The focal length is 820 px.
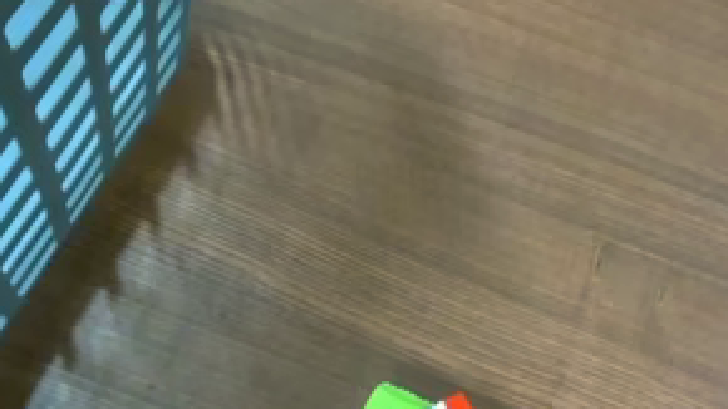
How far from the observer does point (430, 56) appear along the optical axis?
46.5 centimetres

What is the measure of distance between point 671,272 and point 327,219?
0.609 ft

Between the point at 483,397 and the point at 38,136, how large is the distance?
24.6 cm

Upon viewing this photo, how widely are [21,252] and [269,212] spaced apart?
14.1 centimetres

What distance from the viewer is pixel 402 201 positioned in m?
0.431

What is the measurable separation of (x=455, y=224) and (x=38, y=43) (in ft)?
0.849

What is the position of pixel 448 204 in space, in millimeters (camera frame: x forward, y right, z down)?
(434, 44, -1)

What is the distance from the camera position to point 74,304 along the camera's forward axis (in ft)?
1.274

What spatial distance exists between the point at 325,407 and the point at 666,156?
9.38 inches

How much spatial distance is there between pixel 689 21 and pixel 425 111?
18.6cm

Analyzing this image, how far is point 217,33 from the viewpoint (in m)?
0.451

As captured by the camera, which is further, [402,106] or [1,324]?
[402,106]

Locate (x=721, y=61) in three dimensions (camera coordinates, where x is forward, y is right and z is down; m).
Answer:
(0.494, 0.219, -0.088)

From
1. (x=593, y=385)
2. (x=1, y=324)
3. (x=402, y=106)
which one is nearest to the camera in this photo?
(x=1, y=324)

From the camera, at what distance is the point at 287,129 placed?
1.432ft

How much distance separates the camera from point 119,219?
406mm

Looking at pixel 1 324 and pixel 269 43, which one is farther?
pixel 269 43

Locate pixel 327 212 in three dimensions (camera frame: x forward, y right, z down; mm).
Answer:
(424, -19, 3)

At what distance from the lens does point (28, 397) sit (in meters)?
0.371

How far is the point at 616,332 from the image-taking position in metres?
0.423

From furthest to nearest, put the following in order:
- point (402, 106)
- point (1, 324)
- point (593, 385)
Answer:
point (402, 106) > point (593, 385) > point (1, 324)

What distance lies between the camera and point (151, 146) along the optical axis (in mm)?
421

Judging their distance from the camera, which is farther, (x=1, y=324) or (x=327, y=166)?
(x=327, y=166)
